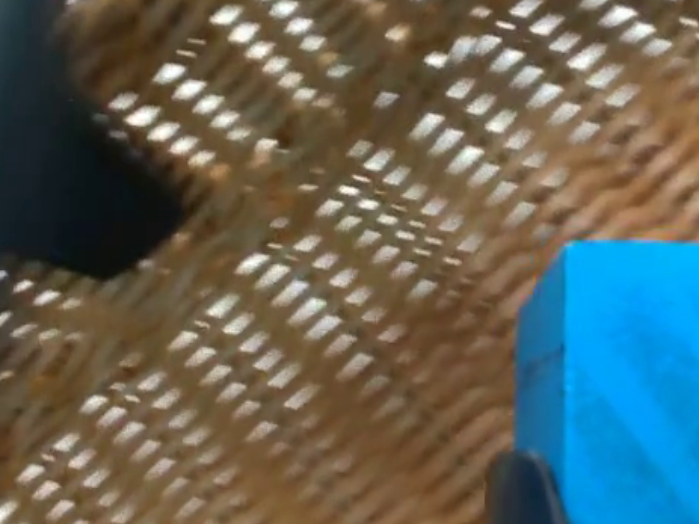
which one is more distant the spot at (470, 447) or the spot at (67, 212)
The spot at (470, 447) is further away.
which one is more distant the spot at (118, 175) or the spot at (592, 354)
The spot at (118, 175) is further away.
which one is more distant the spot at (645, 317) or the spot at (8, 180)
The spot at (8, 180) is further away.
